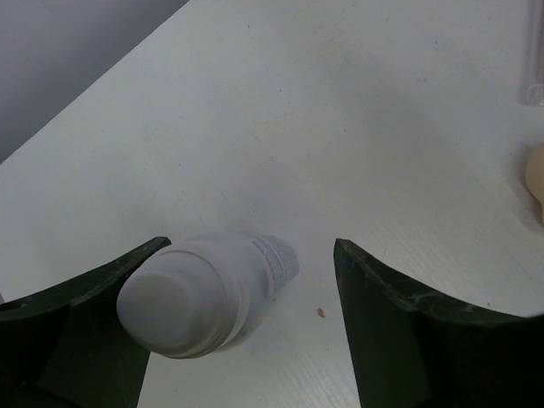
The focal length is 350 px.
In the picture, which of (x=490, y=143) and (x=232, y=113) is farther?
(x=232, y=113)

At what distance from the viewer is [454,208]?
0.722 ft

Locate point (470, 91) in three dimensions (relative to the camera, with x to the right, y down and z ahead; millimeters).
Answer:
(129, -73, 226)

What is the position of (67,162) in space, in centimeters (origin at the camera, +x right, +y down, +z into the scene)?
(-16.8, -3.4, 27.7)

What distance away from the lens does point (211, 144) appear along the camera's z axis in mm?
255

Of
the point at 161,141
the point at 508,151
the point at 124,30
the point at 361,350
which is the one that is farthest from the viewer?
the point at 124,30

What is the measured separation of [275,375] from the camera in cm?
22.8

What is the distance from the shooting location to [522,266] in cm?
21.0

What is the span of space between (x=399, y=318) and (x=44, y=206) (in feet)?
0.966

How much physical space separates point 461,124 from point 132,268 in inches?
8.55

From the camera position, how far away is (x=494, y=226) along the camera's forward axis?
21.5 cm

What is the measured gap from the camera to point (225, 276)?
0.329ft

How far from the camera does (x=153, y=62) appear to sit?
273 mm

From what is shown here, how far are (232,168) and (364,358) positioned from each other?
171 mm

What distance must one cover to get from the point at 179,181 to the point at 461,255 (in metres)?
0.199

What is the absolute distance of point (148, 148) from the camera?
26.5 centimetres

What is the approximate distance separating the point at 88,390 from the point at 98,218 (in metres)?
0.208

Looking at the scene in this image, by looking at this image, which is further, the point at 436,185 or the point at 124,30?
the point at 124,30

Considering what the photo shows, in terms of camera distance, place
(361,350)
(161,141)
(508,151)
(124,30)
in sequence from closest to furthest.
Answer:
(361,350)
(508,151)
(161,141)
(124,30)

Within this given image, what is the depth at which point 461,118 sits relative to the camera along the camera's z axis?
22.5cm

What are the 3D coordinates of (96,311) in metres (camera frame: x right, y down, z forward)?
(-0.045, 0.028, 0.087)

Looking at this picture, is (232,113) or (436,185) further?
(232,113)

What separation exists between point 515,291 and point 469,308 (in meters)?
0.171
